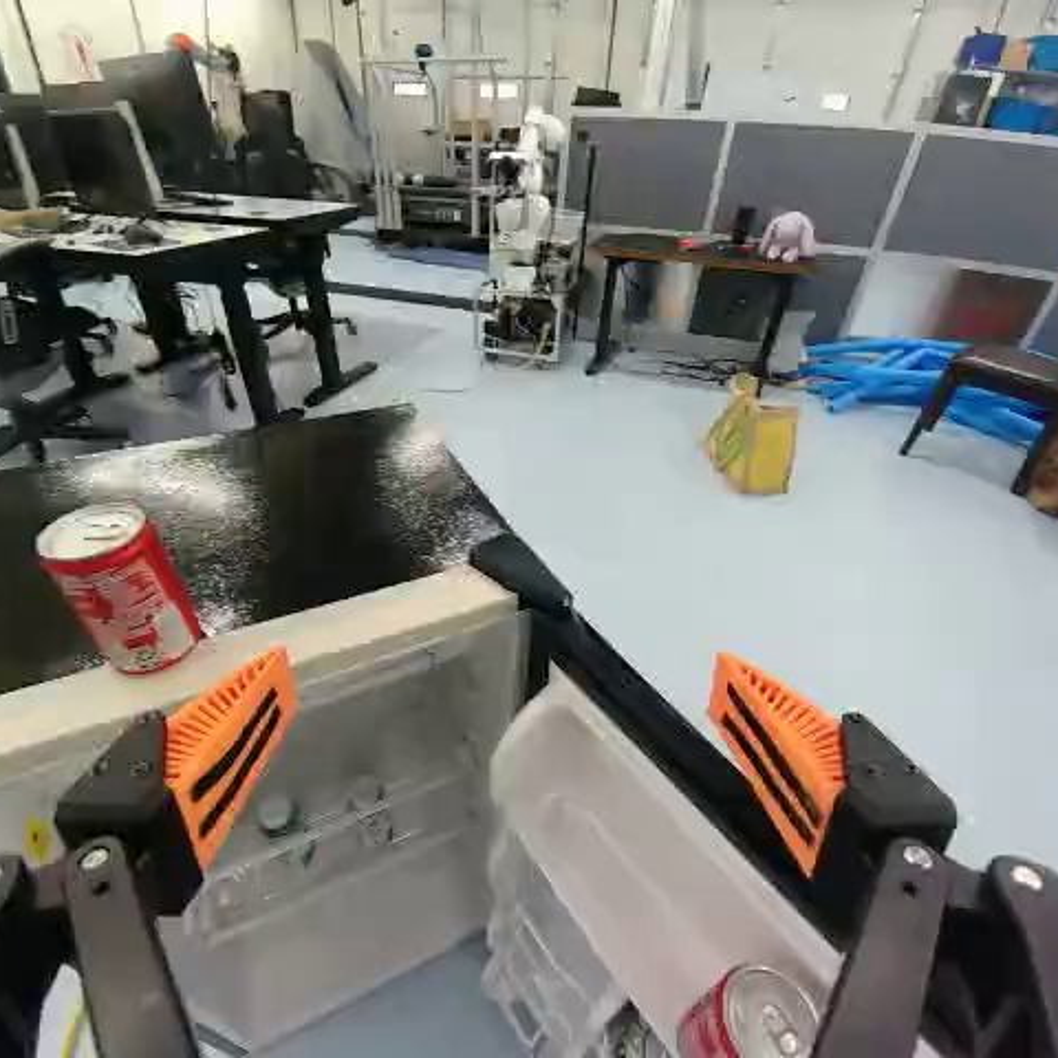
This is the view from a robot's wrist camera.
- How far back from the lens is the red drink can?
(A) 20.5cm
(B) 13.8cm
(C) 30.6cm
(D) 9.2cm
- C
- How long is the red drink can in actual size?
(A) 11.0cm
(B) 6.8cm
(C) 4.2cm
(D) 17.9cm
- A
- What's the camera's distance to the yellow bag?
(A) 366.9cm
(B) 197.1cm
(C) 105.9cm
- B
